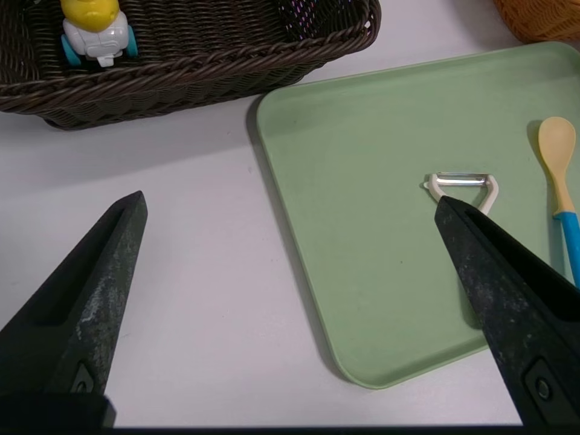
Give me the direct distance from pixel [288, 104] to pixel [216, 405]. (in mm) Answer: about 267 mm
farther from camera: pixel [75, 289] or pixel [431, 339]? Answer: pixel [431, 339]
Say the depth of pixel [269, 126]. (in mm) Answer: about 360 mm
What is the distance between the camera and pixel [310, 157], in mm? Answer: about 359 mm
Is it pixel [288, 104] or pixel [216, 405] that's closer to the camera? Answer: pixel [216, 405]
please estimate depth for pixel [220, 210]
(in mm) Answer: about 329 mm
